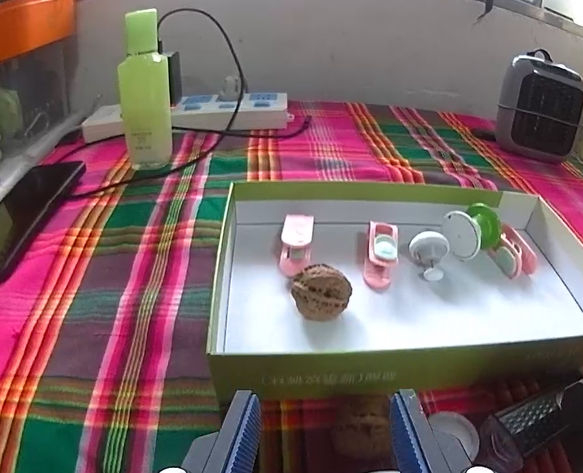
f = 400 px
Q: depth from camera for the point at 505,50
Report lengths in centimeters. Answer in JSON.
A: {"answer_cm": 58.4}
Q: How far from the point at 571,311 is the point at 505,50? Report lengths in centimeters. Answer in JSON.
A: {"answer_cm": 56.5}
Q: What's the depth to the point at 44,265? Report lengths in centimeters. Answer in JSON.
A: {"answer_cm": 25.0}
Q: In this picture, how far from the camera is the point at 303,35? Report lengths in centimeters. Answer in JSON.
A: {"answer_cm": 58.0}
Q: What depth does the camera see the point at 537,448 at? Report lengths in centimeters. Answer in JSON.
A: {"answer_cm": 12.7}
